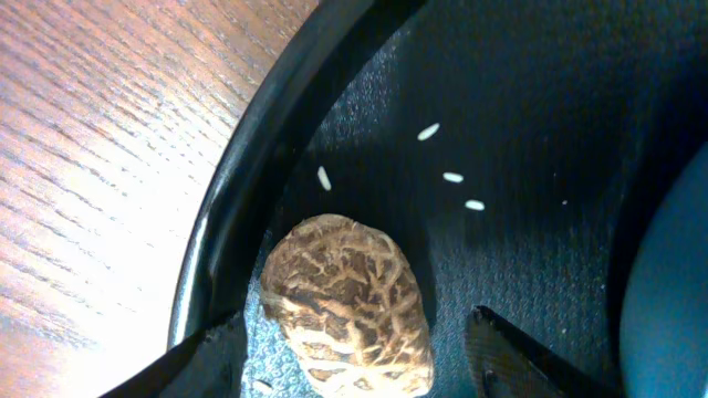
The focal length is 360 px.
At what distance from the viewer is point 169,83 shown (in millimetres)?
96

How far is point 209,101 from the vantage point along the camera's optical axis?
0.098 meters

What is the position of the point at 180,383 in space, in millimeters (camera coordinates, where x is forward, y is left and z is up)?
(62, 31, -32)

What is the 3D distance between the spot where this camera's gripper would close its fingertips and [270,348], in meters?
0.037

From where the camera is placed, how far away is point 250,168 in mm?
86

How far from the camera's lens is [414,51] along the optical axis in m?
0.097

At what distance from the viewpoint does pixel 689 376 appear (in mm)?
85

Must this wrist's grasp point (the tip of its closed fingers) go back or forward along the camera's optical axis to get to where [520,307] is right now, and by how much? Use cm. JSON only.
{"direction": "forward", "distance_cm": 3.0}

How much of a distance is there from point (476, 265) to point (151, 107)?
0.355ft

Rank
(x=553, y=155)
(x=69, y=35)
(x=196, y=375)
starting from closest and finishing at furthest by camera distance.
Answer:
(x=196, y=375)
(x=69, y=35)
(x=553, y=155)

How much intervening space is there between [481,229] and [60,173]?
12.4 centimetres

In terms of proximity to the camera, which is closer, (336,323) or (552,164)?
(336,323)

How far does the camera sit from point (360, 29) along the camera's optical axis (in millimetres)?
87

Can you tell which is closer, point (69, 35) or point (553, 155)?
point (69, 35)

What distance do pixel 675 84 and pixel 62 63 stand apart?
17.5 centimetres

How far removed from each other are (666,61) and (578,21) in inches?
1.28

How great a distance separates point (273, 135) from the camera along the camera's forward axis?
86 mm

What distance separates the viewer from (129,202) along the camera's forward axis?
0.103 meters

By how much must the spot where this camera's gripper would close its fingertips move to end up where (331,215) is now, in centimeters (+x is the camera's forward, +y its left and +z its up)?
(0.6, 0.6, 2.9)

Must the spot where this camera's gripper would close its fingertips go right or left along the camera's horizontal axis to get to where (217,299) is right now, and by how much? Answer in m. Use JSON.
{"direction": "left", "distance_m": 0.037}

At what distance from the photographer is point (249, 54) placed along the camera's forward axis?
0.316 feet

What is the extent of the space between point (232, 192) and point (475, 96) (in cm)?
7.2

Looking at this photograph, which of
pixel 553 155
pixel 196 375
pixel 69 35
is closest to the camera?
pixel 196 375

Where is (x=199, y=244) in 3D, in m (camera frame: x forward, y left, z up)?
(0.088, 0.039, -0.011)

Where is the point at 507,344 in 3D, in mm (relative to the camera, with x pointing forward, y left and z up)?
(72, -30, -29)

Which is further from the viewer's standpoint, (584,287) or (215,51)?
(584,287)
